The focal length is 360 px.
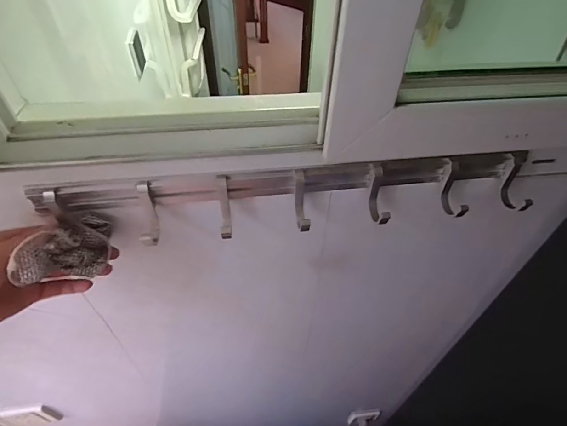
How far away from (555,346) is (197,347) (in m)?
0.853

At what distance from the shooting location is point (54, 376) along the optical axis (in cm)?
90.2

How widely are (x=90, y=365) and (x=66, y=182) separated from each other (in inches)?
31.72

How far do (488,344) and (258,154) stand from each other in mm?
559

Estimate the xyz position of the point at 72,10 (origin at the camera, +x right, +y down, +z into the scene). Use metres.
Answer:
(-1.047, -1.007, 1.825)

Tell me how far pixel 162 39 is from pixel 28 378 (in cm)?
127.0

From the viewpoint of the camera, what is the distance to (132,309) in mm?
517

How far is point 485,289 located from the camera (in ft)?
1.968

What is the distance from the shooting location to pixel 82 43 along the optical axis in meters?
1.956

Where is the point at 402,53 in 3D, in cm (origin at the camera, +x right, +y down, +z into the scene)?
(8.9, -12.0, 26.9)

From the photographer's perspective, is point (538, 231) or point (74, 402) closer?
point (538, 231)

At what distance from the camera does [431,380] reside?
896 millimetres

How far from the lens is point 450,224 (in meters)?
0.609

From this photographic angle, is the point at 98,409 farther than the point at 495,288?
Yes

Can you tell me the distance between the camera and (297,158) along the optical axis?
344mm

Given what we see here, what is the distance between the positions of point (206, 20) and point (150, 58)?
67.7 centimetres

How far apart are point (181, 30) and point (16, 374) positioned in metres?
1.275

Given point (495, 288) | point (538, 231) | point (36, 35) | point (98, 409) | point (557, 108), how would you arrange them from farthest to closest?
point (36, 35) → point (98, 409) → point (495, 288) → point (538, 231) → point (557, 108)

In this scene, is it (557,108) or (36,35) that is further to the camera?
(36,35)

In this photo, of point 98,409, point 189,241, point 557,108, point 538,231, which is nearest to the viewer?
point 557,108

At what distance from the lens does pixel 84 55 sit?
1.979 metres

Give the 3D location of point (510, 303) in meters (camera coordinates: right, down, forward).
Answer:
(0.361, 0.144, 0.562)

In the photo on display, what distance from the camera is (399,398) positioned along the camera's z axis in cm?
108.2
